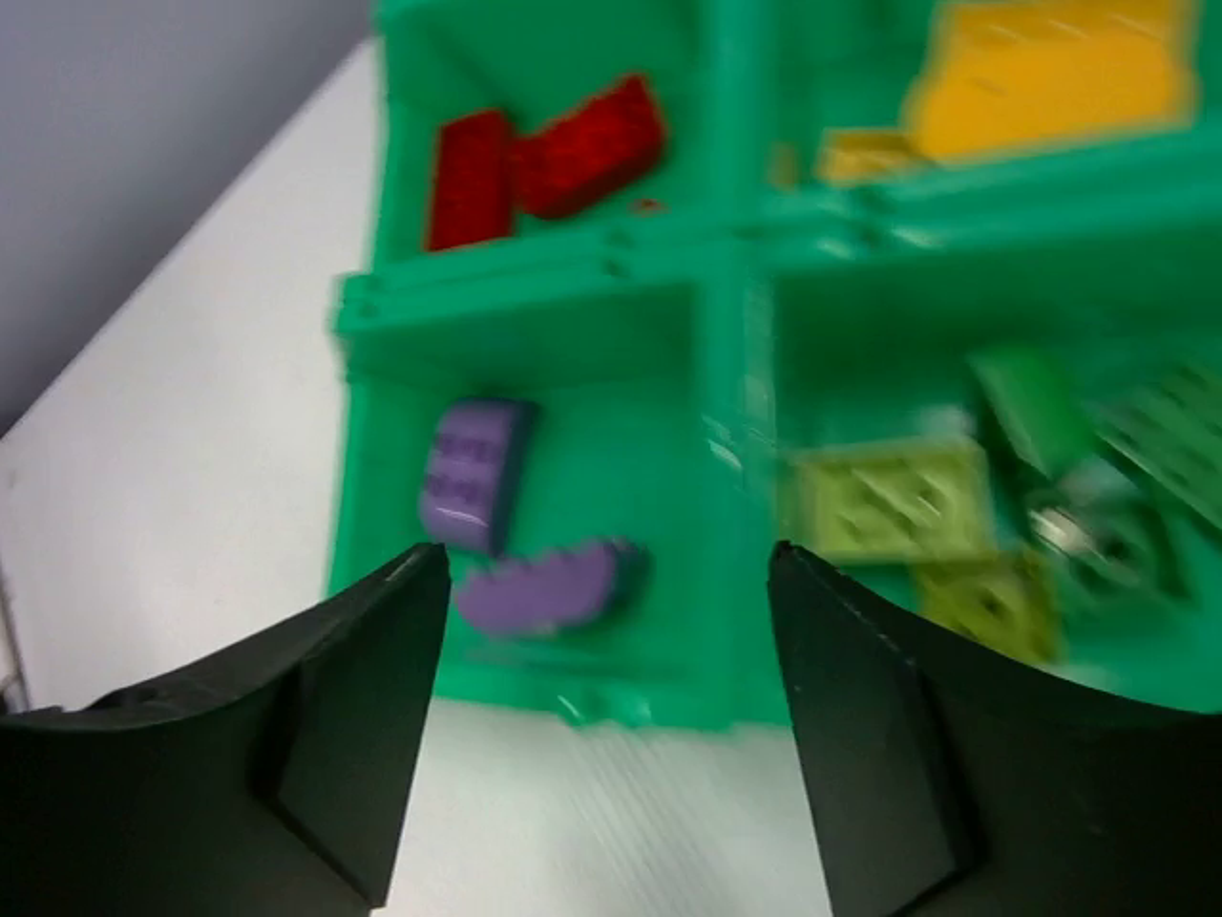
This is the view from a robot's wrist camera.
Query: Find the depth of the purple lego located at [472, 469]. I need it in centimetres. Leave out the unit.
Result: 28.0
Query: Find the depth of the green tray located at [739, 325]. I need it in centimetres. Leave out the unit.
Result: 18.2
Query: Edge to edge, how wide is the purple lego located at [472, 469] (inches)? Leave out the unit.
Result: 1.4
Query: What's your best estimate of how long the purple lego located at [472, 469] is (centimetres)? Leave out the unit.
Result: 5.6
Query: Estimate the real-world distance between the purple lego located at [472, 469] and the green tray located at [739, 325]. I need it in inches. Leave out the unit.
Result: 5.2
